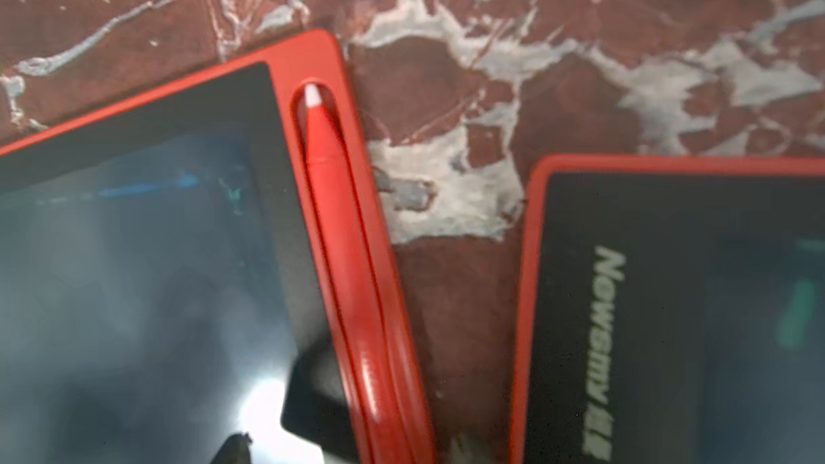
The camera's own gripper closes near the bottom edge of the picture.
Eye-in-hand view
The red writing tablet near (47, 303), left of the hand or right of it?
left
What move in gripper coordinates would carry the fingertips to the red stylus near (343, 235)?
left 0.2cm / up 3.9cm / forward 2.0cm
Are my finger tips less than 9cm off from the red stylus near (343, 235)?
yes
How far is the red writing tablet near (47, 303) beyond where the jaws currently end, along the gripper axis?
~3.7cm
